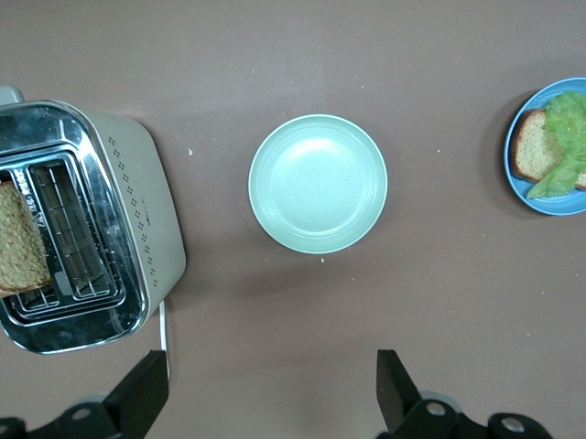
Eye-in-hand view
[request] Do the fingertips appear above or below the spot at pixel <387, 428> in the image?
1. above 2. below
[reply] 1. above
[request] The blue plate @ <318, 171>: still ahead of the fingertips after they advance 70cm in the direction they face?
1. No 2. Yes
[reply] 1. No
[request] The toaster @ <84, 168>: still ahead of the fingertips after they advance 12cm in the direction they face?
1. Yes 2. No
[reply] 1. Yes
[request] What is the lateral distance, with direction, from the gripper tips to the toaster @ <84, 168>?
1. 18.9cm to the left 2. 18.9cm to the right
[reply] 1. 18.9cm to the left
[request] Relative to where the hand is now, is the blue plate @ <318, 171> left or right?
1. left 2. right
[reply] 2. right
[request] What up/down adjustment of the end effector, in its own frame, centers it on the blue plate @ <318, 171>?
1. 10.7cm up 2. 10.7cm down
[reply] 1. 10.7cm up
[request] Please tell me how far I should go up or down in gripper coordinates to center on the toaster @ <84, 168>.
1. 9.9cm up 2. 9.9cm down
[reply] 1. 9.9cm up
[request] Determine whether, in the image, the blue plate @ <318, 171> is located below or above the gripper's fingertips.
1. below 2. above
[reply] 2. above
